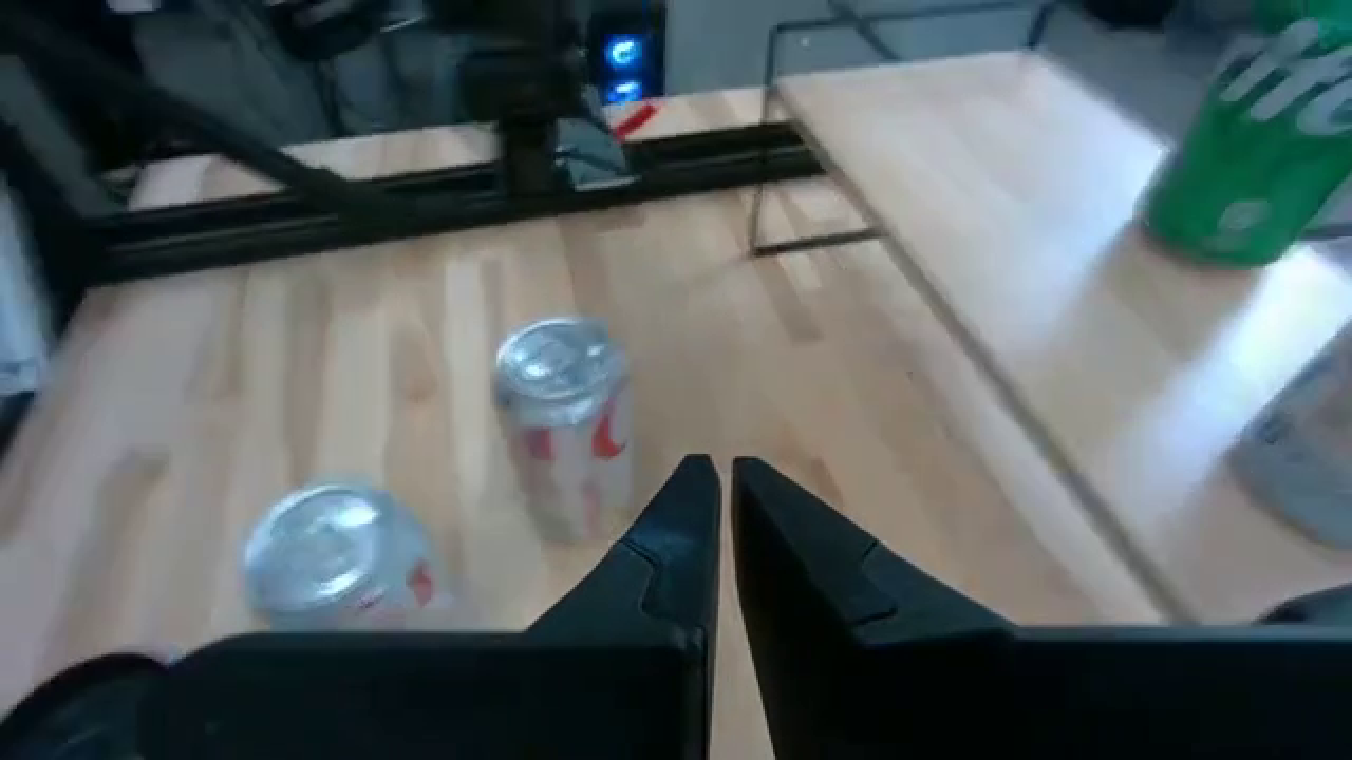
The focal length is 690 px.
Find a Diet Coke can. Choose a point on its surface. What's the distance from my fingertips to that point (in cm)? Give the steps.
Where the fingertips would meet: at (738, 489), depth ≈ 10.9 cm
Diet Coke can: at (560, 381), depth ≈ 31.0 cm
Forward = object depth − fingertip depth = 31.0 − 10.9 = 20.1 cm
Right of the fingertips ≈ -6.0 cm
Down from the fingertips ≈ -1.4 cm
Total distance = √(forward² + right² + down²) = √(20.1² + (-6.0)² + (-1.4)²) = 21.0 cm
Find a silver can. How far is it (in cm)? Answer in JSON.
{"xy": [345, 573], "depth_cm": 24.7}
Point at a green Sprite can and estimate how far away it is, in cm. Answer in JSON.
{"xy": [1260, 165], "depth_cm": 28.0}
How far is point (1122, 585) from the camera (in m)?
0.367
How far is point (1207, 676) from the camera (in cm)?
3.5
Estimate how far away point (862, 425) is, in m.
0.443
